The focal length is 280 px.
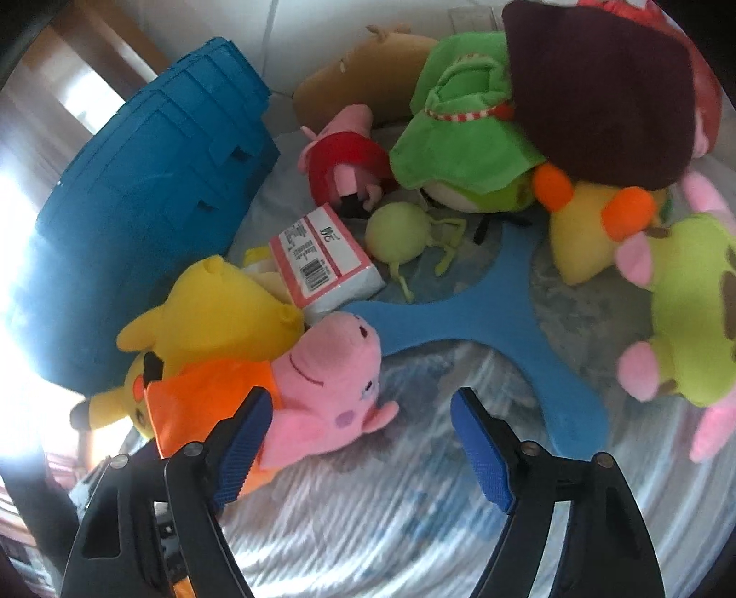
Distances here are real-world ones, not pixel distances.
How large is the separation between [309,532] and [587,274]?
0.339 m

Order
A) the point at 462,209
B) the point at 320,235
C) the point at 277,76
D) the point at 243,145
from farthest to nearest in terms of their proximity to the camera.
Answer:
the point at 277,76, the point at 243,145, the point at 320,235, the point at 462,209

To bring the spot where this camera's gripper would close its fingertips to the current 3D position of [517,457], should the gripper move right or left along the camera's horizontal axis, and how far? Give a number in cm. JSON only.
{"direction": "right", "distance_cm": 4.1}

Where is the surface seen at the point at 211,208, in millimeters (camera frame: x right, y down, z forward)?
(-218, -152, 347)

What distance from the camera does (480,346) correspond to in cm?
21.9

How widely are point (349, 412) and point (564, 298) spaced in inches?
8.01

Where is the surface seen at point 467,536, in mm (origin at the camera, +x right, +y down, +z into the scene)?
(82, 175, 159)

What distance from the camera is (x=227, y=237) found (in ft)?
1.356

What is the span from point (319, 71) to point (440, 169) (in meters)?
0.339

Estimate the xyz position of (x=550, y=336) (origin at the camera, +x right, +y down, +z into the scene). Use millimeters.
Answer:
(156, 20, 196)

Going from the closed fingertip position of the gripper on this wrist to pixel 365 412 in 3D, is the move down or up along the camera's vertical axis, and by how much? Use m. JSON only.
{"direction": "down", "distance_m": 0.035}

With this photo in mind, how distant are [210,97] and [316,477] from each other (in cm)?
51.6

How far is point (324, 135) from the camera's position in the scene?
1.055 feet

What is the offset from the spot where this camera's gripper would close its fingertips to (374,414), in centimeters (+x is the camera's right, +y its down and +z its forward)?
(0.8, 4.2, 8.1)

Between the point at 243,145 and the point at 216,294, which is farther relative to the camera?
the point at 243,145

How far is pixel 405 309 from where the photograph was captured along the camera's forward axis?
250 mm

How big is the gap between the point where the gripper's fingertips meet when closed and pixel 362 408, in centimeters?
6.8

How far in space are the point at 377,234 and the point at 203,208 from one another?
25.7cm

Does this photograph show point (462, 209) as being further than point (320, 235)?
No

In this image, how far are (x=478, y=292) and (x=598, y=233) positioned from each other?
0.380 ft

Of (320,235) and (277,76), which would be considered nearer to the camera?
(320,235)

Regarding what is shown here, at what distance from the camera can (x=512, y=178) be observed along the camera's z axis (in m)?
0.182

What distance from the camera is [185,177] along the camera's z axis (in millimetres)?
290

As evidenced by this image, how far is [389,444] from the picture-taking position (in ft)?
0.714

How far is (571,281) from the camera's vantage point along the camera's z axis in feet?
0.642

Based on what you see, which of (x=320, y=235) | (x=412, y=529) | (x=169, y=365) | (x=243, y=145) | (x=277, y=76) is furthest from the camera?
(x=277, y=76)

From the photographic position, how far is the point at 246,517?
23.6cm
